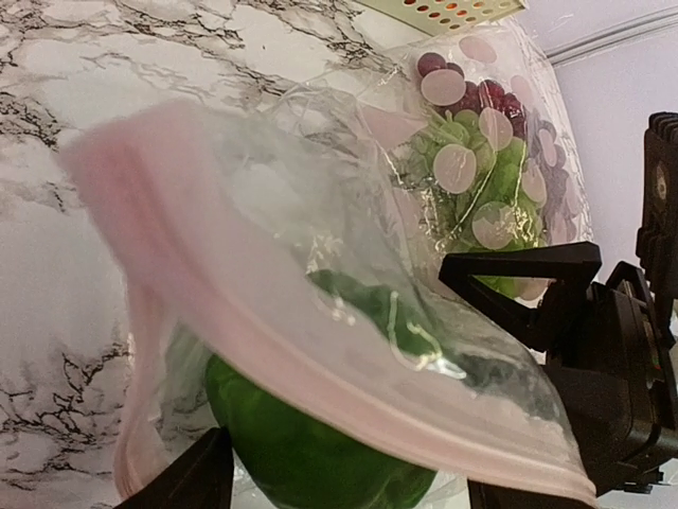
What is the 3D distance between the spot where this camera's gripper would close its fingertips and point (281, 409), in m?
0.022

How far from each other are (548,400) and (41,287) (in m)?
0.159

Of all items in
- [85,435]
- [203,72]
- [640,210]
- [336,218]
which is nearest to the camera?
[85,435]

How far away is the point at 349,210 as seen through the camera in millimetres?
165

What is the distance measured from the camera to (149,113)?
4.34 inches

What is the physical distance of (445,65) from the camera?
195mm

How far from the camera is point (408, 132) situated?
0.677 ft

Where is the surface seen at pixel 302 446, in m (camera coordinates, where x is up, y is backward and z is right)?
(-0.052, -0.091, -0.012)

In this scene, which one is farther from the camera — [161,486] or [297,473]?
[297,473]

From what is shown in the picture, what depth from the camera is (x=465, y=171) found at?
0.184 m

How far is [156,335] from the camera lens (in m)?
0.105

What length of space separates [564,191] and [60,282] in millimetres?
269

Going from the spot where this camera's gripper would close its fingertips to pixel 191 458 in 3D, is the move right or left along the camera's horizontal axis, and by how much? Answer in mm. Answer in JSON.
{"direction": "left", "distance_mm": 39}

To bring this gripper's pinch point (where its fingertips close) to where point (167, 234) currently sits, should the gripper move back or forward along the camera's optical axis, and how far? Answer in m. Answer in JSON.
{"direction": "forward", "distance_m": 0.018}

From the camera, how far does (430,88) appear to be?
0.199 metres

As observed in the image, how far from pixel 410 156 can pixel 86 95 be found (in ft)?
0.554

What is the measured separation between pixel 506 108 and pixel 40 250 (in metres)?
0.232

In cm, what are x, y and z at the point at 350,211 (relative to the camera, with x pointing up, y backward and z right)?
(2.3, -16.5, 0.2)

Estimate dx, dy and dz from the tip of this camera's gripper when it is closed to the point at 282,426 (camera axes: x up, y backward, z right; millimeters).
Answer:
(6, 0, -19)

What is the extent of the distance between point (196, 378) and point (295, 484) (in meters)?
0.049

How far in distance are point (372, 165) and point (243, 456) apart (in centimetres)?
14.6

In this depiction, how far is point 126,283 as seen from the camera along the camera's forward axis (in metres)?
0.101

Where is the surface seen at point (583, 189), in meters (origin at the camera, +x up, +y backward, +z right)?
(0.136, -0.559, 0.444)

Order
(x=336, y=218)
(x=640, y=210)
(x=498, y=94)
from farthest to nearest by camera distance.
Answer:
(x=640, y=210) > (x=498, y=94) > (x=336, y=218)

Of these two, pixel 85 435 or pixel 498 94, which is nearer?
pixel 85 435

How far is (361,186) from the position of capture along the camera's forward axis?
17.3 centimetres

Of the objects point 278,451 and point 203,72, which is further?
point 203,72
